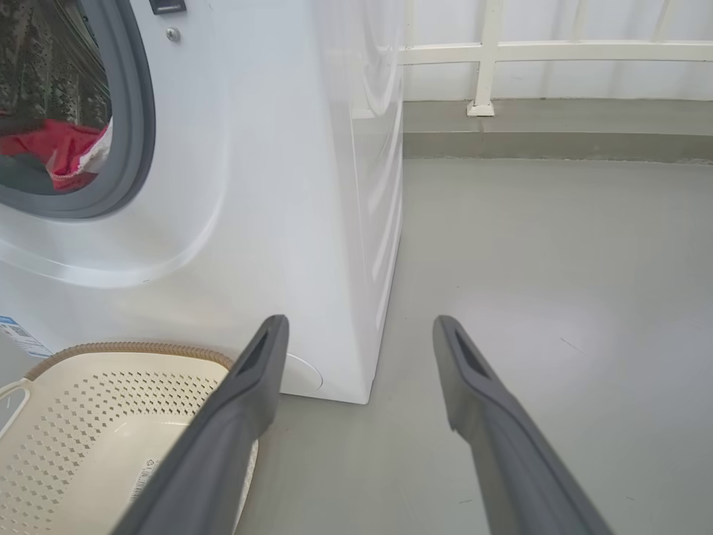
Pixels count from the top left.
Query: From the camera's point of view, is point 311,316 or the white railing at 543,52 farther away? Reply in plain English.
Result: The white railing at 543,52 is the farther one.
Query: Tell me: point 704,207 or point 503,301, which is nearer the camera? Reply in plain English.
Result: I'd say point 503,301.
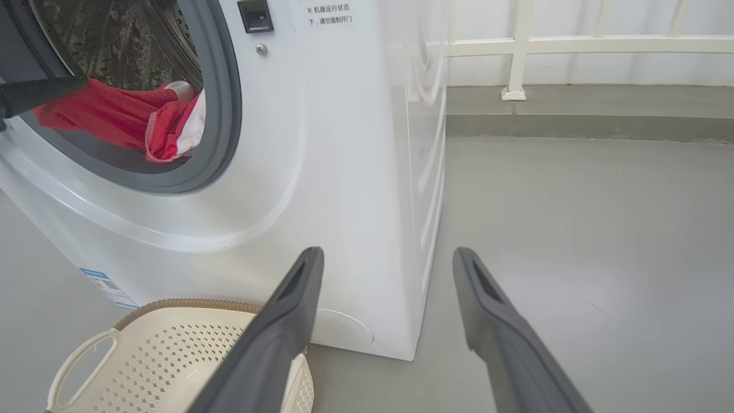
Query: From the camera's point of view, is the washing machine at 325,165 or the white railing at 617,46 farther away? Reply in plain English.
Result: The white railing is the farther one.
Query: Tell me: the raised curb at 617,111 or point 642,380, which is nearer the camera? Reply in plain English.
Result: I'd say point 642,380.
